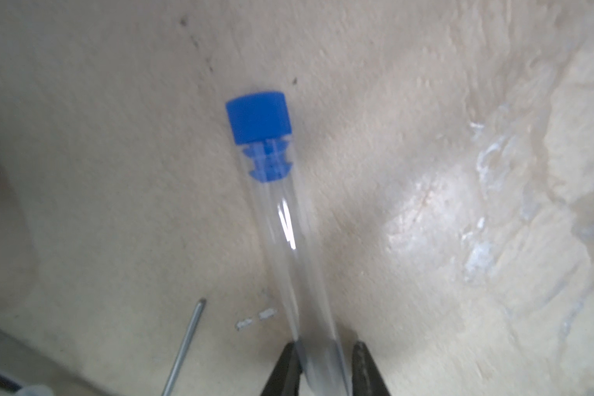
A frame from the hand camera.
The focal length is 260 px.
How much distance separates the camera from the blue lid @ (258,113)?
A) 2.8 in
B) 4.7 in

A

